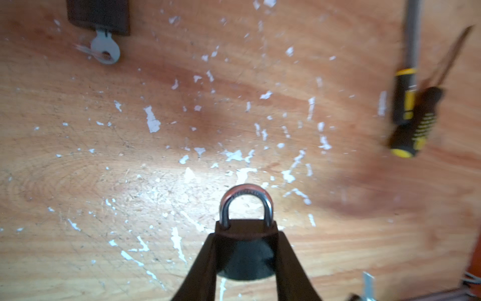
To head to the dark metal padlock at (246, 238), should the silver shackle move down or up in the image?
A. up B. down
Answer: B
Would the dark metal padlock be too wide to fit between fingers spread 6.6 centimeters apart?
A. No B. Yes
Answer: A
